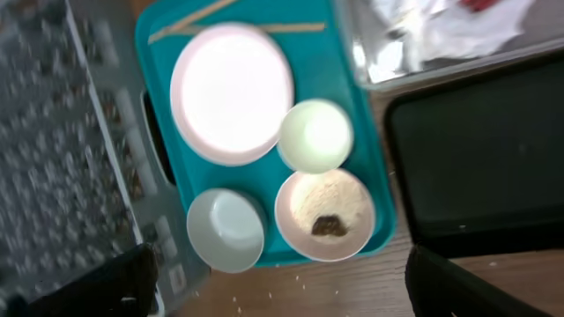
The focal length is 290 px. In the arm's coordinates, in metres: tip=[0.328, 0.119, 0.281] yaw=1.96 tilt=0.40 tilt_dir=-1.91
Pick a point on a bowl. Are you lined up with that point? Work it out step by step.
Bowl: pixel (226, 220)
Going straight down, the gripper lands at: (342, 161)
Offset right in the image ≈ -0.180 m
Offset up in the image ≈ -0.117 m
Image right, in the arm's axes = (cos(yaw), sin(yaw)) = (cos(1.96), sin(1.96)) = (-0.379, 0.925)
Image up, in the arm's axes = (-sin(yaw), cos(yaw)) = (-0.925, -0.379)
Move = offset right * image right + offset up * image up = -0.180 * (-0.379, 0.925) + (-0.117) * (-0.925, -0.379) = (0.176, -0.122) m
Target = tip + move = (0.328, 0.119) + (0.176, -0.122) = (0.504, -0.003) m
Distance to move = sqrt(0.176^2 + (-0.122)^2) = 0.214 m
Lined up (within 0.02 m)? 0.214 >= 0.02, so no
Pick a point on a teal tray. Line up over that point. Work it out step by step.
Teal tray: pixel (314, 49)
Going straight down, the gripper lands at: (342, 161)
Offset right in the image ≈ -0.048 m
Offset up in the image ≈ 0.125 m
Image right, in the arm's axes = (cos(yaw), sin(yaw)) = (cos(1.96), sin(1.96)) = (-0.379, 0.925)
Image up, in the arm's axes = (-sin(yaw), cos(yaw)) = (-0.925, -0.379)
Move = offset right * image right + offset up * image up = -0.048 * (-0.379, 0.925) + 0.125 * (-0.925, -0.379) = (-0.097, -0.092) m
Target = tip + move = (0.328, 0.119) + (-0.097, -0.092) = (0.231, 0.027) m
Distance to move = sqrt((-0.097)^2 + (-0.092)^2) = 0.134 m
Lined up to begin with (within 0.02 m)? 0.134 >= 0.02, so no
